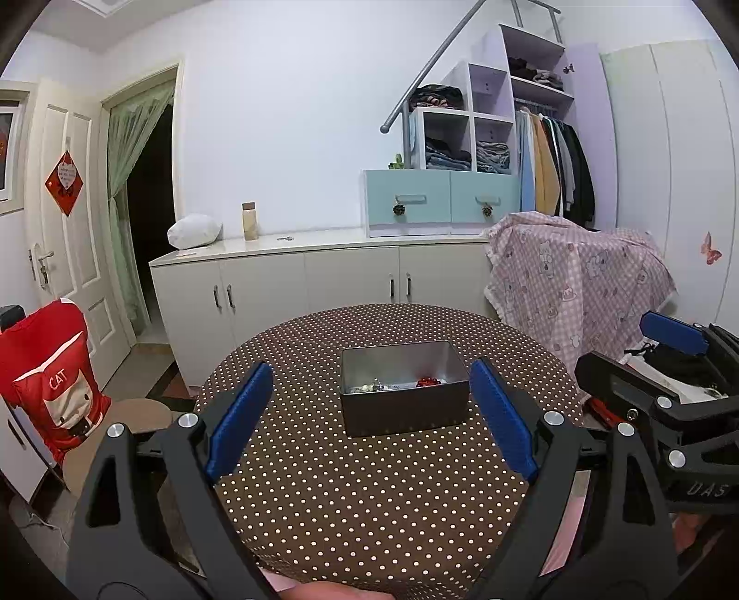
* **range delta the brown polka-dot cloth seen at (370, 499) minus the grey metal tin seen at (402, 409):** -0.070 m
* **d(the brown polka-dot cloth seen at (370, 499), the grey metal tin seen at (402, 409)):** 0.103 m
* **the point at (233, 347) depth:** 1.180 m
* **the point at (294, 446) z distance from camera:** 0.270 m
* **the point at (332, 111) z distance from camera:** 1.325 m
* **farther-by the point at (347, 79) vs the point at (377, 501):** 1.063 m
